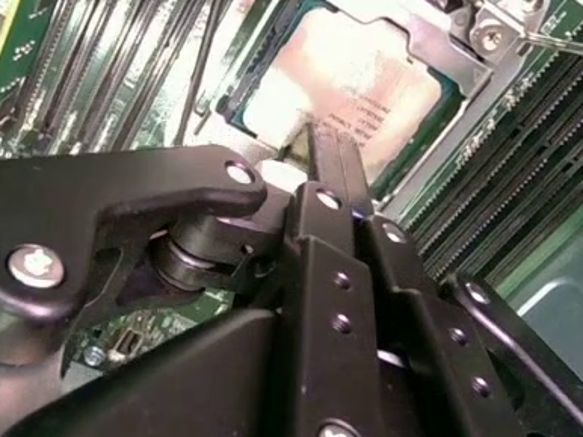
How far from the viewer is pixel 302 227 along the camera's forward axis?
11.1 cm

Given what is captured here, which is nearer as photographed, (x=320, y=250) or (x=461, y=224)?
(x=320, y=250)

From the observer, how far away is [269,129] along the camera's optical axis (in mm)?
167

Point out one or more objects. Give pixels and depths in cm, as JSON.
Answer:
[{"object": "cpu", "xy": [357, 88], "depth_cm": 16.0}]

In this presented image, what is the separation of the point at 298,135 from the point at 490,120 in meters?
0.055

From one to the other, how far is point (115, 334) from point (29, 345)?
5.74 inches

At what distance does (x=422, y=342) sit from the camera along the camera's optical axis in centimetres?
9.6

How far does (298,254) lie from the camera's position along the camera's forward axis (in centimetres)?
10.2

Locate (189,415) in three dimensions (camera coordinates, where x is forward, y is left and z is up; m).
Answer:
(0.070, 0.012, -0.023)

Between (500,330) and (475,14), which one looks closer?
(500,330)

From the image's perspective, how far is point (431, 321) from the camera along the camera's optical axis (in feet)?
0.326

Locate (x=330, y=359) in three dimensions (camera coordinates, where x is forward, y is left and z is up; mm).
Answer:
(78, -5, -18)

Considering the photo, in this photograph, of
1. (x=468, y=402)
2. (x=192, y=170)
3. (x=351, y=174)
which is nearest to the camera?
(x=468, y=402)

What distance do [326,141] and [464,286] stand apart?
2.16 inches

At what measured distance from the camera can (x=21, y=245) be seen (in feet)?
0.243

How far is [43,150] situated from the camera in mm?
170

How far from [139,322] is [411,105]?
117 millimetres

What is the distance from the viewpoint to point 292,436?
0.213 ft
